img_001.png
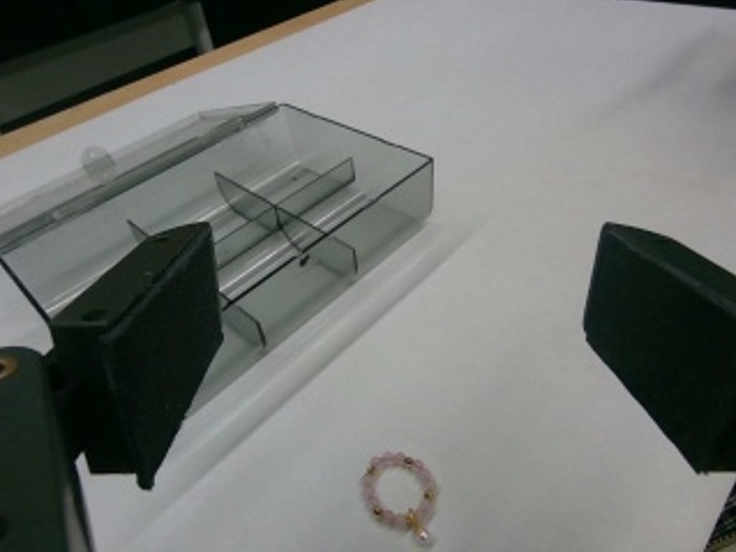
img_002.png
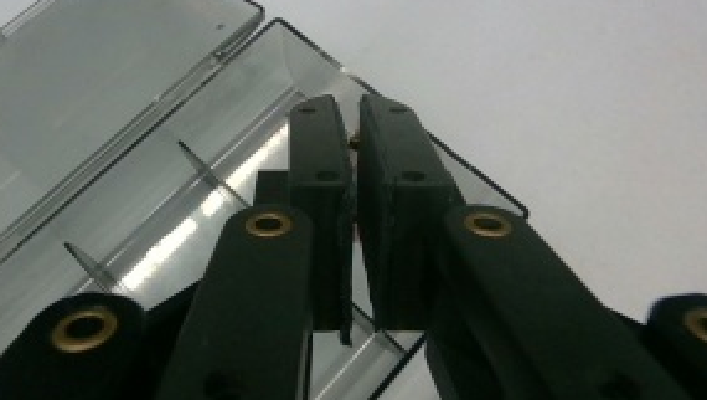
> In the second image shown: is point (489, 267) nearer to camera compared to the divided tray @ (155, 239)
Yep
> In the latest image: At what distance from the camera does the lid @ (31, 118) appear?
About 24.2cm.
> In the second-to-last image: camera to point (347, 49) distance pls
Maybe 50.7cm.
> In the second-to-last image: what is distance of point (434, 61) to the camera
About 46.7cm from the camera.
